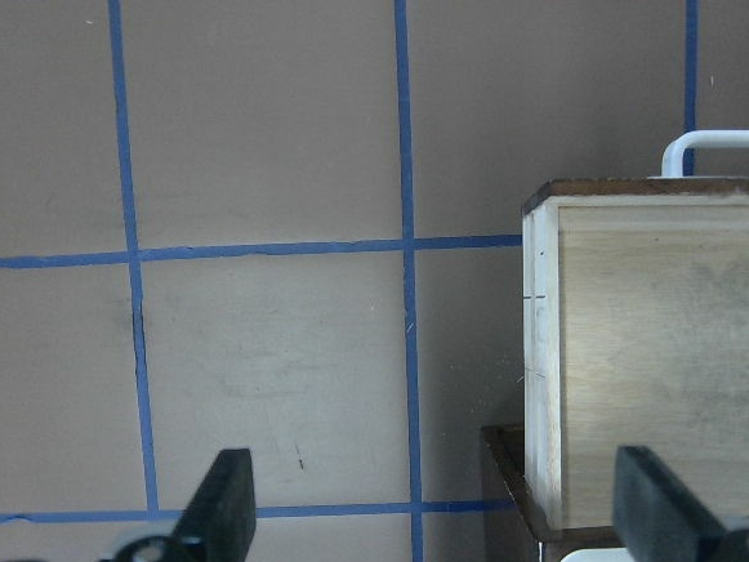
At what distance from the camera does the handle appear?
369 millimetres
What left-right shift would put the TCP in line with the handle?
Right 182 millimetres
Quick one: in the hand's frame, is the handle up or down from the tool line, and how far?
Up 97 millimetres
